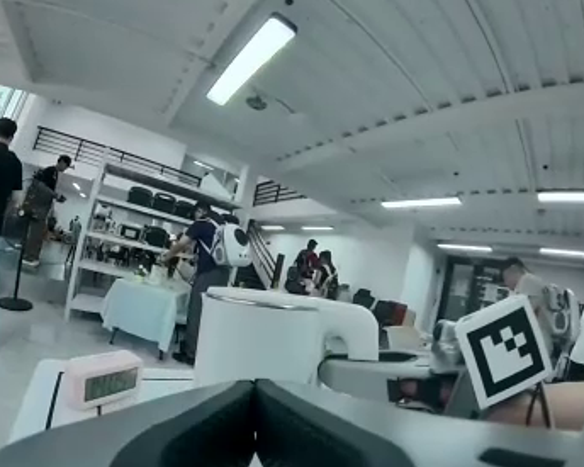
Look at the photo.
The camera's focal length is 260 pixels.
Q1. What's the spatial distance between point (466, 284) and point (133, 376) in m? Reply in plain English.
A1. Measured point to point, point (466, 284) and point (133, 376) are 6.10 m apart.

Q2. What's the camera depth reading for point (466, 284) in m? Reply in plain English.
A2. The camera is separated from point (466, 284) by 4.93 m.

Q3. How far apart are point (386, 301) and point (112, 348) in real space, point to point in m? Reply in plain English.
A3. As the crow flies, point (386, 301) to point (112, 348) is 4.71 m.

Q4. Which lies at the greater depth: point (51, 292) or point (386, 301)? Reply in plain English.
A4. Of point (51, 292) and point (386, 301), the more distant from the viewpoint is point (386, 301).

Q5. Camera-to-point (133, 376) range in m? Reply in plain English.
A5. The depth at point (133, 376) is 0.35 m.

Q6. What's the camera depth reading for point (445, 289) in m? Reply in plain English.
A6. Point (445, 289) is at a depth of 5.17 m.

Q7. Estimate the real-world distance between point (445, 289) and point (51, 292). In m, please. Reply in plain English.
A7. Between point (445, 289) and point (51, 292), the distance is 7.13 m.

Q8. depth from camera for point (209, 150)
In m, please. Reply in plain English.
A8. The estimated depth of point (209, 150) from the camera is 3.52 m.

